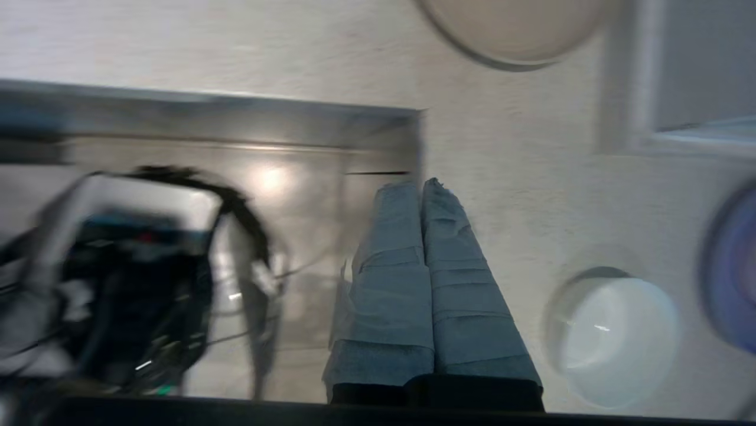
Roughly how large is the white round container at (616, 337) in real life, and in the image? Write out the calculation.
True size ≈ 13.8 cm
Edges: (565, 284), (660, 384)
Apparent size = sqrt((660 - 565)^2 + (384 - 284)^2) = 138 px
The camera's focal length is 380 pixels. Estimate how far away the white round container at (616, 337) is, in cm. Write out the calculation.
Depth = focal length * true size / apparent size = 380 * 13.8 / 138 = 38.0 cm
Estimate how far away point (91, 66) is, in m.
0.272
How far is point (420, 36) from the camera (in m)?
0.321
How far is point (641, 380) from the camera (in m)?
0.368
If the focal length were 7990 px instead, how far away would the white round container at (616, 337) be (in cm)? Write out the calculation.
Depth = focal length * true size / apparent size = 7990 * 13.8 / 138 = 799.0 cm
